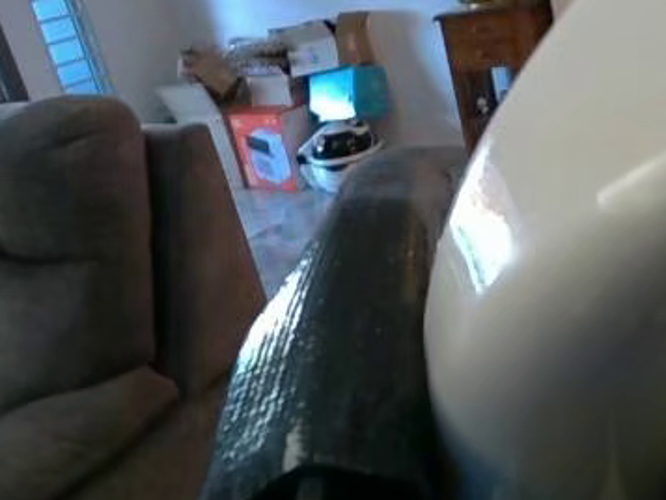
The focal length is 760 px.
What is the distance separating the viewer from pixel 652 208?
6.5cm

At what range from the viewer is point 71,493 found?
1016 millimetres

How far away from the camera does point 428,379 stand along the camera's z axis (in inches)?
2.54

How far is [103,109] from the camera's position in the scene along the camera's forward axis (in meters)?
1.079
